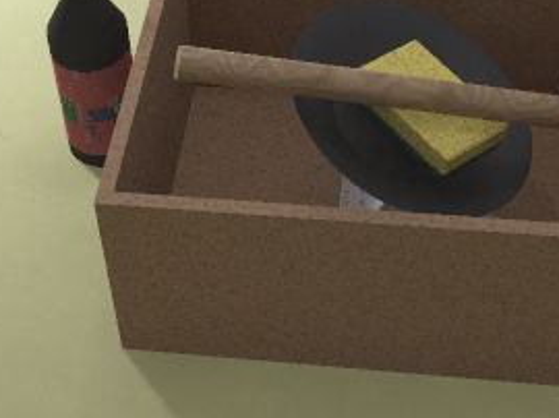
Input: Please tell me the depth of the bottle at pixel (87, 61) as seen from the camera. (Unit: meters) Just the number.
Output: 1.046
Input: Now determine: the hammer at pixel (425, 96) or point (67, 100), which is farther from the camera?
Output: point (67, 100)
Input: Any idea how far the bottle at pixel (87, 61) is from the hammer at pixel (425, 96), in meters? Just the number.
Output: 0.278
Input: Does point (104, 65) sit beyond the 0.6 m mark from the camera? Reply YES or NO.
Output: YES
